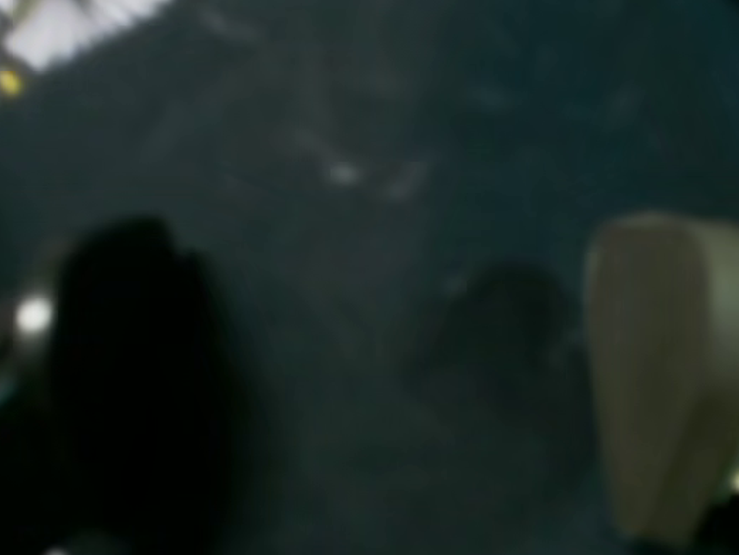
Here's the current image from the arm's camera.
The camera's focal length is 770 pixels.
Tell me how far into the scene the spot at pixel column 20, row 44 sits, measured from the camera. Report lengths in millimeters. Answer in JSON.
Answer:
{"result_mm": 153}
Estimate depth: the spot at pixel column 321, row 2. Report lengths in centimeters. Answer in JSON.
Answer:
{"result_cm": 14.5}
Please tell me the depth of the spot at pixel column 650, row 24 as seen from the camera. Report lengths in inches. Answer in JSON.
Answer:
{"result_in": 5.8}
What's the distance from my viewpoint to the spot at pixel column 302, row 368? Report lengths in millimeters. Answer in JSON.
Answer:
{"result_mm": 126}
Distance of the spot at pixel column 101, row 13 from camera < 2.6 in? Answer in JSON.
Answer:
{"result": false}
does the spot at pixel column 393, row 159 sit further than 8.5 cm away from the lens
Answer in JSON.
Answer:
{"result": true}
